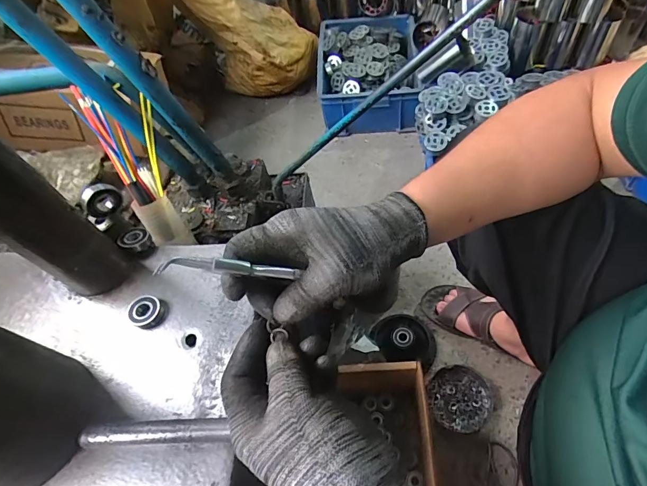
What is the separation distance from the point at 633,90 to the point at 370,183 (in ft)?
2.792

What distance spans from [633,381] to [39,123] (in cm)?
107.2

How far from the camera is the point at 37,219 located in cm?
38.5

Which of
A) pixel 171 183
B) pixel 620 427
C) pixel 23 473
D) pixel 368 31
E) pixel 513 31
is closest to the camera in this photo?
pixel 620 427

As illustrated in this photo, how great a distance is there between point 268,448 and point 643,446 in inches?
9.43

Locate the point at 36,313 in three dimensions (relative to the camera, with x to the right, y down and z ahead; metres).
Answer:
(-0.314, 0.079, 0.475)

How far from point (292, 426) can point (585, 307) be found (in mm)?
354

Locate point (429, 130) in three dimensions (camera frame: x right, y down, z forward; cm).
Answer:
(25.1, -25.7, 88.5)

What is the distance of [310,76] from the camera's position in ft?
4.327

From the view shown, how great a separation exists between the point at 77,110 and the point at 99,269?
0.698ft

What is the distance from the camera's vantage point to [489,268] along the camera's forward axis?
1.525 ft

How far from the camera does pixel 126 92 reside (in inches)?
21.48

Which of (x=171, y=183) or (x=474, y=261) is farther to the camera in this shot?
(x=171, y=183)

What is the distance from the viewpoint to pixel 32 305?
1.579 feet

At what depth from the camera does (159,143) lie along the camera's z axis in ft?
1.836

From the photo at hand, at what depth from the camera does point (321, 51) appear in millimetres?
1244

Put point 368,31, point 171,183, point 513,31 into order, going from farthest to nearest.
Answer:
point 368,31
point 513,31
point 171,183

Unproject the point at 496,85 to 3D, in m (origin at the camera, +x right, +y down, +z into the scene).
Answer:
(0.409, -0.368, 0.882)

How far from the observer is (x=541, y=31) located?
1048 mm

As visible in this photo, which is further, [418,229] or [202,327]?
[202,327]

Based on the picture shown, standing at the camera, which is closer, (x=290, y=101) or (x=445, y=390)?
(x=445, y=390)

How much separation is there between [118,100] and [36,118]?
513mm

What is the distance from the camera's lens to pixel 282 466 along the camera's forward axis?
0.234 metres
